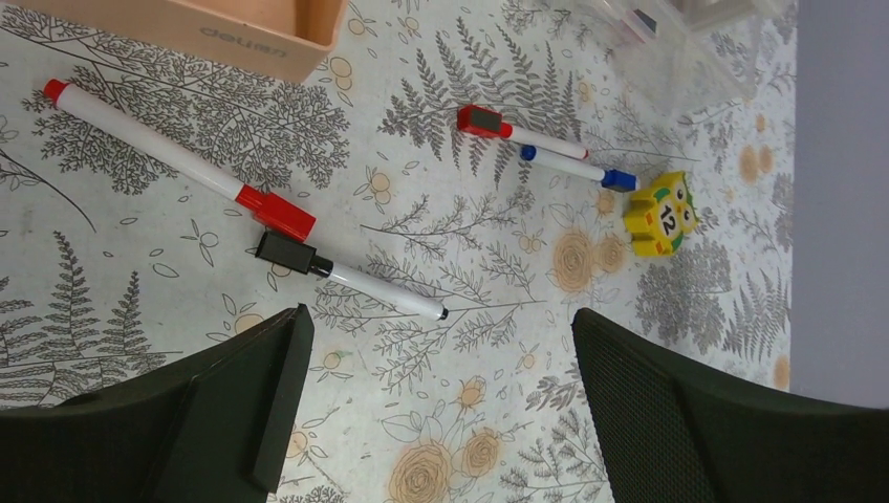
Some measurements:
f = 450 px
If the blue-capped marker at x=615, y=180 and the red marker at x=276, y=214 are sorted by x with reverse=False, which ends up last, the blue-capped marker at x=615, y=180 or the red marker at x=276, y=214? the blue-capped marker
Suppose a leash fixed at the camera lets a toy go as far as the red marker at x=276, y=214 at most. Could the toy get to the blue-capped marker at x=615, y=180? no
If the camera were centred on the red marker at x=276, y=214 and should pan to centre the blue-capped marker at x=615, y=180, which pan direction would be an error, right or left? left
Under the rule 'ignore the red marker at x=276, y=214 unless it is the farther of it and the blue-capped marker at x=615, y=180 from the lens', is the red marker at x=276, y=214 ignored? yes
